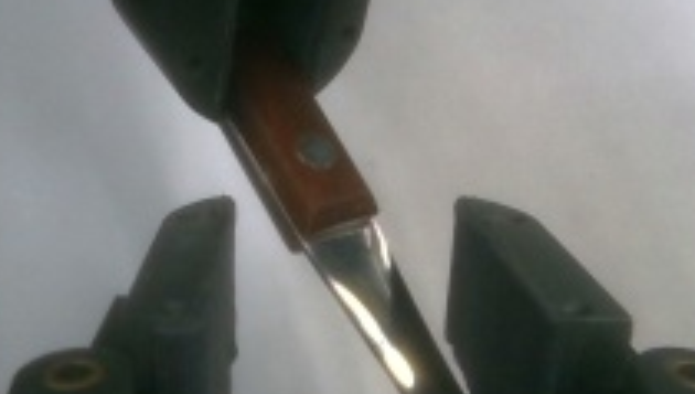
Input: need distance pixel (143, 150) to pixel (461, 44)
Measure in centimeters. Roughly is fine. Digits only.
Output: 9
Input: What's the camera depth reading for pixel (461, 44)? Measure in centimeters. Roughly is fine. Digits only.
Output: 20
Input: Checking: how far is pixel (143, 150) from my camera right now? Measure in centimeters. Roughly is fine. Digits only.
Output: 16
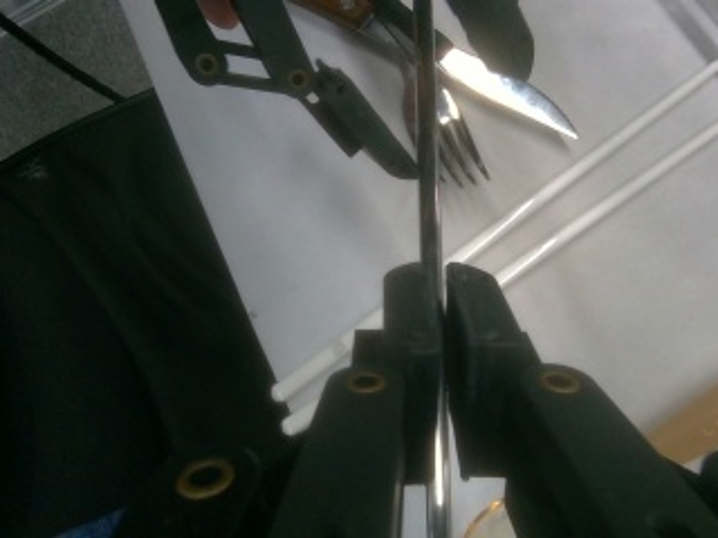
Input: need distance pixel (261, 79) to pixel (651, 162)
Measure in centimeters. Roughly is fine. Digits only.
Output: 16
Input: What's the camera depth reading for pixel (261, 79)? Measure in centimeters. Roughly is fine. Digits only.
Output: 13
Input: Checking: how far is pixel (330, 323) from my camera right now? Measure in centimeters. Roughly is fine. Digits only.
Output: 20
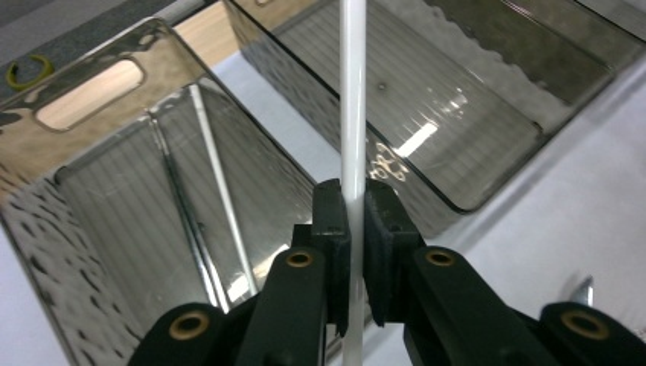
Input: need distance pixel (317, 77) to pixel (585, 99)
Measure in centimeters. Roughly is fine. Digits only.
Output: 18
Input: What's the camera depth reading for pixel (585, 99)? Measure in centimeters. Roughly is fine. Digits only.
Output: 22
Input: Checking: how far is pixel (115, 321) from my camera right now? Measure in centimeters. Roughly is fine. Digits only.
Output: 22
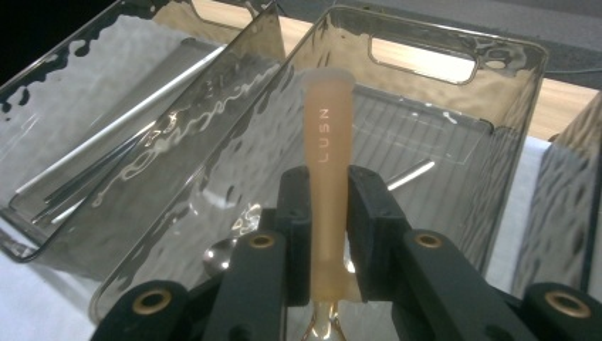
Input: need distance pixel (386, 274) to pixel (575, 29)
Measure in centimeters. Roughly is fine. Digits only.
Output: 170
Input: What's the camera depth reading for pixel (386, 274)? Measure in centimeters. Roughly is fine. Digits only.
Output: 7
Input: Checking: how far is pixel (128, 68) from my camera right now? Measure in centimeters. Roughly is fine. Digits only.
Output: 33
